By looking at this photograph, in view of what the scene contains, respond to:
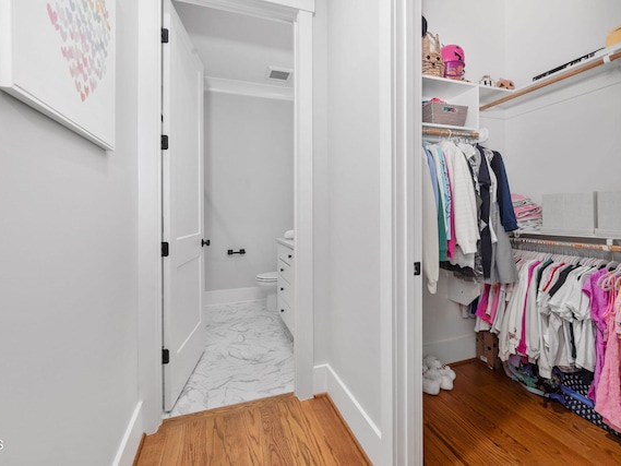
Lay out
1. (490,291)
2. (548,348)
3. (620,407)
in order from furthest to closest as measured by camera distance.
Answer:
1. (490,291)
2. (548,348)
3. (620,407)

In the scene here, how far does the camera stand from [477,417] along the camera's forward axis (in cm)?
159

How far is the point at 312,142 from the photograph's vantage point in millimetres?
1765

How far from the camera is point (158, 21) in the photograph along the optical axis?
1548mm

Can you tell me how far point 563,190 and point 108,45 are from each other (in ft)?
8.17

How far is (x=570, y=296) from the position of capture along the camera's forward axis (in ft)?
4.96

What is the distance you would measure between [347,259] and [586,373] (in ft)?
4.60

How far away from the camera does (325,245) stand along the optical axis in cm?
182

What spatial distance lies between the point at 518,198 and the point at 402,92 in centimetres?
143

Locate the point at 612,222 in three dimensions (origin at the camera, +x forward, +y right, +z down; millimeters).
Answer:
(1518, 1560, -57)

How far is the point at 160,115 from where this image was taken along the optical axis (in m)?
1.61

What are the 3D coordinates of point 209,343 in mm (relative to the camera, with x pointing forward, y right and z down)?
(2550, -853, 928)

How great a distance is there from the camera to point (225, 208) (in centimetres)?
367

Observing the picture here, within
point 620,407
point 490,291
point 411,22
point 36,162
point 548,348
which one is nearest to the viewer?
point 36,162

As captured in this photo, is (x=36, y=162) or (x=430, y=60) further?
(x=430, y=60)

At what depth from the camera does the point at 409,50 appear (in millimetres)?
1111

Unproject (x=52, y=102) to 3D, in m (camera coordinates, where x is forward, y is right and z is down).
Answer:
(0.73, -0.61, -0.31)

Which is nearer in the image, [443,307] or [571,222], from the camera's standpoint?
[571,222]

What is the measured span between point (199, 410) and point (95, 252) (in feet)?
3.74

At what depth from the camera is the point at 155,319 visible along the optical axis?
1544mm

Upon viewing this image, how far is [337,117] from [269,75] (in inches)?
82.5

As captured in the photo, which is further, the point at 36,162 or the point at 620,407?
the point at 620,407

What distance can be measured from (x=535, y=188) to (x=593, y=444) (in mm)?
1484
